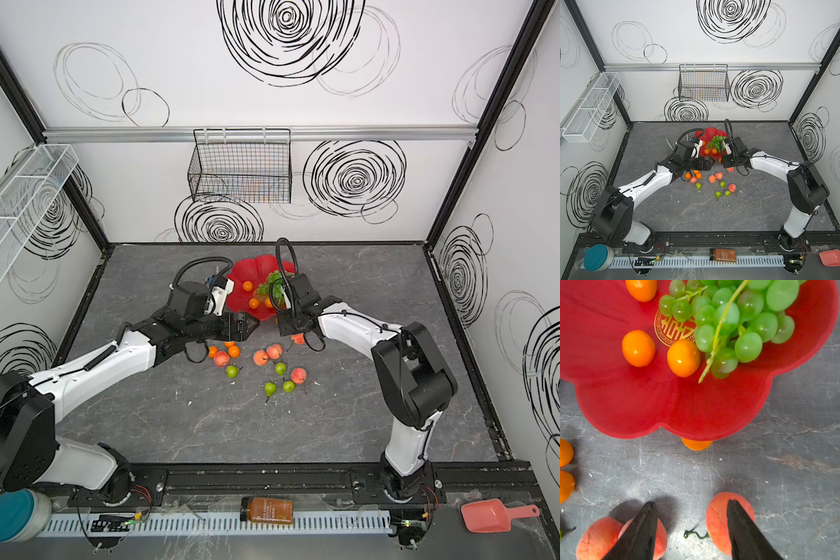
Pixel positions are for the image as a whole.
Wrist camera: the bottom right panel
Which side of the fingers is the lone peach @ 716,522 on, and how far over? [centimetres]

right 2.1

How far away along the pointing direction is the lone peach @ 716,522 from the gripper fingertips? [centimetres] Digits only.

1.2

